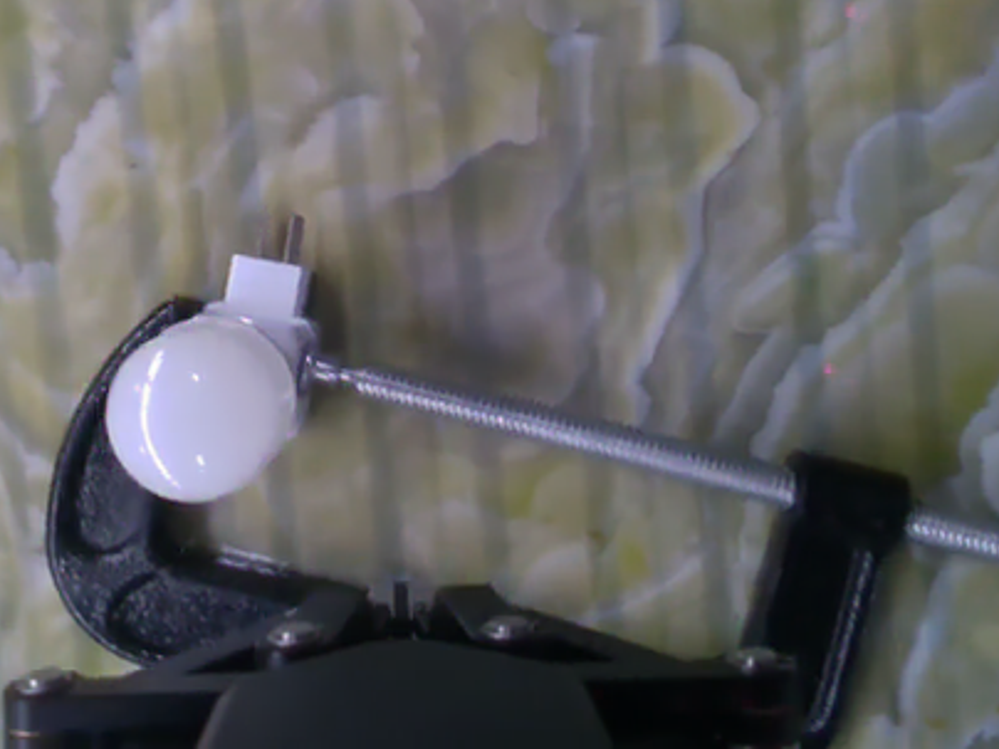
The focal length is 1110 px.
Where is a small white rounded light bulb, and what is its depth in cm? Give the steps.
Location: (204, 394)
Edges: (132, 476), (269, 340)
Span in the image = sqrt((269 - 132)^2 + (476 - 340)^2) = 193 px
Actual span ≈ 5.5 cm
Depth = focal length * actual span / span in the image = 1110 * 5.5 / 193 = 31.6 cm
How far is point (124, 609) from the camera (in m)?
0.416
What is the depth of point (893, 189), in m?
0.402
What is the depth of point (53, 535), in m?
0.411
